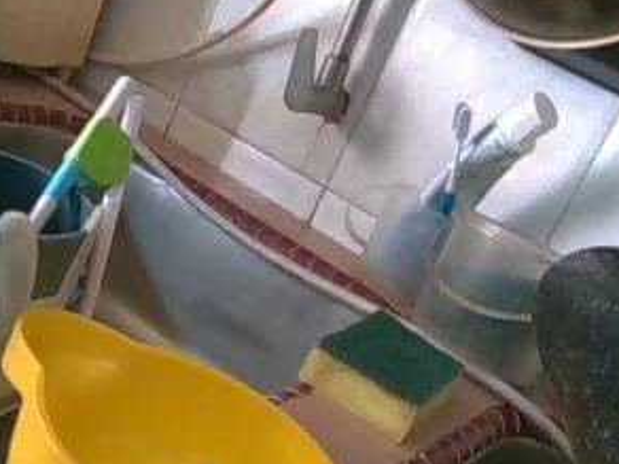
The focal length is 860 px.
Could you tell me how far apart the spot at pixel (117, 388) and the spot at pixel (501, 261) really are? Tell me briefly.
~0.344 m
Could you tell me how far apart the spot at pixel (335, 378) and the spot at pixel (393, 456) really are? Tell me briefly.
~0.054 m
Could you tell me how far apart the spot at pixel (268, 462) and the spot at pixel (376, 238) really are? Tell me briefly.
~0.388 m
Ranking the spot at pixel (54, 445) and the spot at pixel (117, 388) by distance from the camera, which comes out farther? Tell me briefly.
The spot at pixel (117, 388) is farther.
